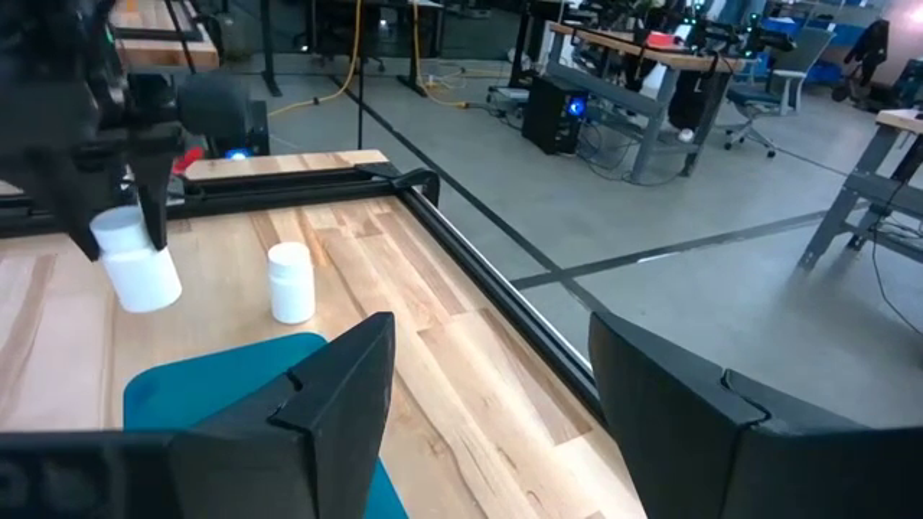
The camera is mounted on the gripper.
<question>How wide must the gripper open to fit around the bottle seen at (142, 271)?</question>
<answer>about 0.034 m</answer>
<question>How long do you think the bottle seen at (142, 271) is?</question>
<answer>about 0.078 m</answer>
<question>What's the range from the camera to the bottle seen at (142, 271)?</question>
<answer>about 0.327 m</answer>
